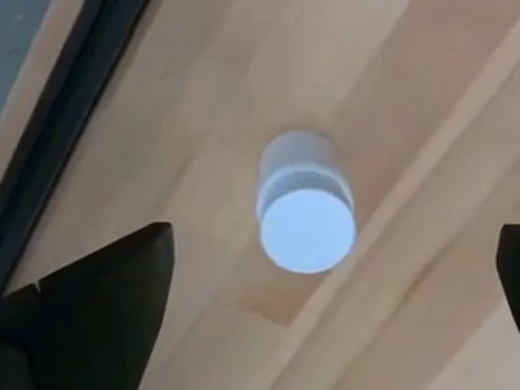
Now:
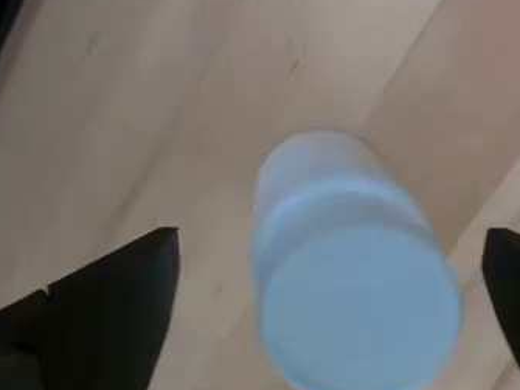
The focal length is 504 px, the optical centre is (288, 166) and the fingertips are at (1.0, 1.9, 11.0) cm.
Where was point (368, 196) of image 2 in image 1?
[316, 174]
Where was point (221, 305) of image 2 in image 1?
[237, 233]
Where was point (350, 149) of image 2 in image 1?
[316, 142]
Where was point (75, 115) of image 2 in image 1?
[152, 120]
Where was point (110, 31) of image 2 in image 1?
[177, 69]
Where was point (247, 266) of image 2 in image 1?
[254, 208]
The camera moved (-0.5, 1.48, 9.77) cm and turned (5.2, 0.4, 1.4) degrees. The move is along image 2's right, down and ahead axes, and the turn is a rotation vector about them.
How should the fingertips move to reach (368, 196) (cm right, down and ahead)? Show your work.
Match in image 1: (316, 174)
Lens distortion: small
Without the rotation = (316, 174) rotated by (-5.2, -0.4, -1.4) degrees = (313, 219)
Disparity in x = 313 - 368 = -55 px
Pixels from centre = 313 - 288 = 25 px
Depth = (focal length · move right - pixels from centre · move ahead) / disparity = (504 · (-0.5) - 25 · 9.77) / (-55) = (-252 - 244.25) / (-55) = -496.25 / (-55) = 9.0 cm
Right of the camera = (x - centre x) · depth / focal length = (368 - 288) · 9.0 / 504 = 1.4 cm
Down from the camera = (y - centre y) · depth / focal length = (196 - 166) · 9.0 / 504 = 0.5 cm
From the fingertips = (right, down, depth) - fingertips = (1.4, 0.5, 9.0) - (1.0, 1.9, 11.0) = (0.4, -1.4, -2.0) cm
Would closing now pinch that exact spot? no
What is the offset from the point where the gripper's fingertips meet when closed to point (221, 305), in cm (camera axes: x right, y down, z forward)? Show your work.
Match in image 1: (237, 233)
Lens distortion: small
Without the rotation = (237, 233) rotated by (-5.2, -0.4, -1.4) degrees = (235, 282)
Disparity in y = 282 - 305 = -23 px
Pixels from centre = 282 - 166 = 116 px
Depth = (focal length · move down - pixels from centre · move ahead) / disparity = (504 · 1.48 - 116 · 9.77) / (-23) = (745.92 - 1133.32) / (-23) = -387.4 / (-23) = 16.8 cm
Right of the camera = (x - centre x) · depth / focal length = (221 - 288) · 16.8 / 504 = -2.2 cm
Down from the camera = (y - centre y) · depth / focal length = (305 - 166) · 16.8 / 504 = 4.6 cm
From the fingertips = (right, down, depth) - fingertips = (-2.2, 4.6, 16.8) - (1.0, 1.9, 11.0) = (-3.2, 2.7, 5.8) cm
Would closing now pinch that exact spot? no
